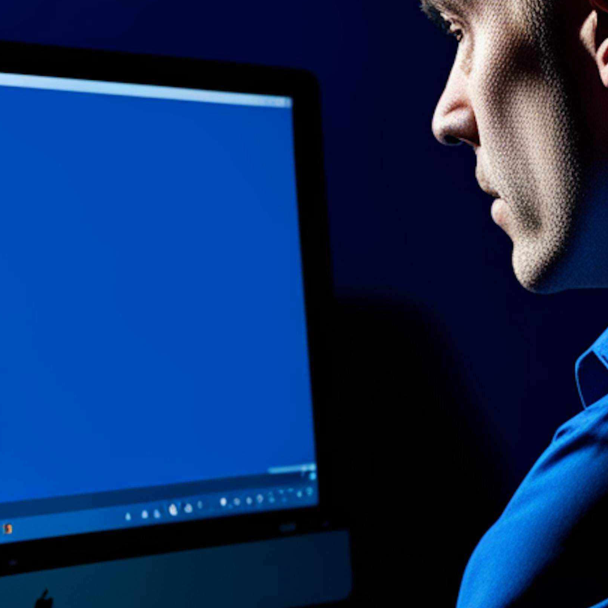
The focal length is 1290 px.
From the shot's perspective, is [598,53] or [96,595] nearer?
[598,53]

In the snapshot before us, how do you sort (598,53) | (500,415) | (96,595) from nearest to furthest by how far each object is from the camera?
(598,53)
(96,595)
(500,415)

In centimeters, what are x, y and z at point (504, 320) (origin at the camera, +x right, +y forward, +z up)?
(24, 159, -2)

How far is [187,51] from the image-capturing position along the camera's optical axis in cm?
141

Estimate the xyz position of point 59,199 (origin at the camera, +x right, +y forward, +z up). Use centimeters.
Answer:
(-20, 106, 9)

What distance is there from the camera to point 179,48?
4.59ft

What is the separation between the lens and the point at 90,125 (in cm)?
109

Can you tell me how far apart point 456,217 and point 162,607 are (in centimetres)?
72

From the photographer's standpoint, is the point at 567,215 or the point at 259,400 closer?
the point at 567,215

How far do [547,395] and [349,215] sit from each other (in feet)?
1.06

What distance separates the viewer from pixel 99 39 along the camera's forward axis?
1.33m

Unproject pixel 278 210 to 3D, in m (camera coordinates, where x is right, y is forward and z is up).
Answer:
(-0.02, 1.22, 0.09)

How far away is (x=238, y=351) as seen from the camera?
1.17 m

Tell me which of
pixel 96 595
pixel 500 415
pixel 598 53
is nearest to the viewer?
pixel 598 53

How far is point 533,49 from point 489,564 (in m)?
0.32

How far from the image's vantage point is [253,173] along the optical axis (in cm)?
120

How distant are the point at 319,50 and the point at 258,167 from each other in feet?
1.24

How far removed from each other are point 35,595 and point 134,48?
2.01ft

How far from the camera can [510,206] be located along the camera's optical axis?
0.80 m

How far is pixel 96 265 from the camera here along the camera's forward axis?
1.08 m

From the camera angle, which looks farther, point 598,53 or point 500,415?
point 500,415

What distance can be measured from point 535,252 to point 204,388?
0.42 meters

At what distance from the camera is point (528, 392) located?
61.8 inches
